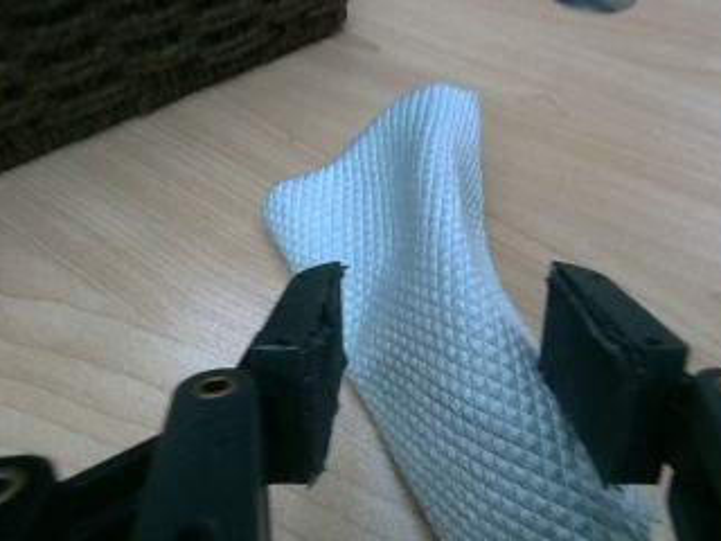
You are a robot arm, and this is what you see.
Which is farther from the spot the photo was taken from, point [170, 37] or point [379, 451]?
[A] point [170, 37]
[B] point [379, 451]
A
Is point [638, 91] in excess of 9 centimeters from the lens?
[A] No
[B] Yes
B
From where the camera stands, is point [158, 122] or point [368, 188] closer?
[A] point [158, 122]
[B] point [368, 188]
B
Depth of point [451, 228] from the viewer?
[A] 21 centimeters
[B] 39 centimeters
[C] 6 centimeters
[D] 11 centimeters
D
